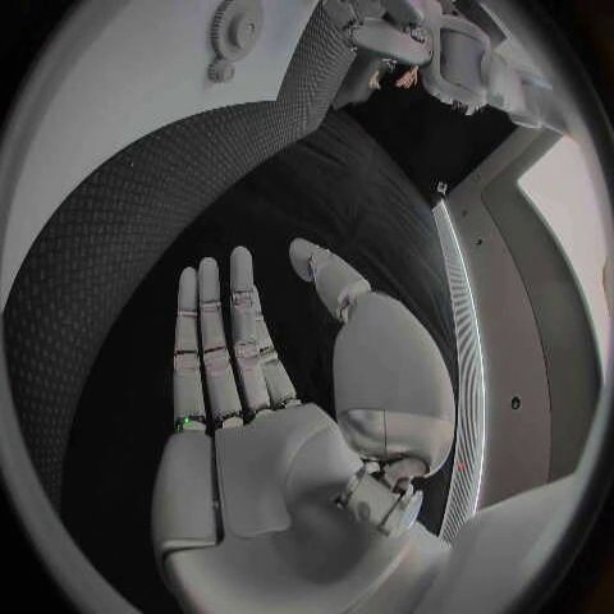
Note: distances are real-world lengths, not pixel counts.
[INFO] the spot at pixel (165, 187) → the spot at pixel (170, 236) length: 6.7 centimeters
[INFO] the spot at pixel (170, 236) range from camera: 18.7 centimeters
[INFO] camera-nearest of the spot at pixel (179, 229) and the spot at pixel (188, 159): the spot at pixel (188, 159)
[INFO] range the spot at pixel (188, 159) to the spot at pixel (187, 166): 0.8 centimeters
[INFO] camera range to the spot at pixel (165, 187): 13.5 centimeters
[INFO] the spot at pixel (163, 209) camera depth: 14.9 centimeters
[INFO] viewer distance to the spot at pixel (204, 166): 17.7 centimeters
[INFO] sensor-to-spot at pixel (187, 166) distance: 14.9 centimeters
